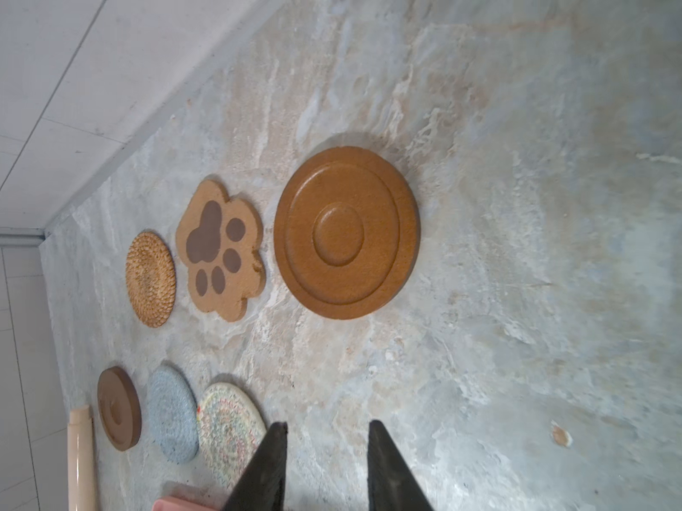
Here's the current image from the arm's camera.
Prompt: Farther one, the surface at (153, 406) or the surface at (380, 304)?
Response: surface at (153, 406)

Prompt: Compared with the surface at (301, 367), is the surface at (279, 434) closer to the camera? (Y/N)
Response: Y.

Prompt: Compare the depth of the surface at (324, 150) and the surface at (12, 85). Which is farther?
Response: surface at (12, 85)

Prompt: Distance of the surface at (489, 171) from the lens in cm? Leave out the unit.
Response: 16.7

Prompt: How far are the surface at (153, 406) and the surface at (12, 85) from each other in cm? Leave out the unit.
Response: 35.0

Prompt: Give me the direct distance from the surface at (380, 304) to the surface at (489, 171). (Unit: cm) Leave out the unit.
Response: 9.3

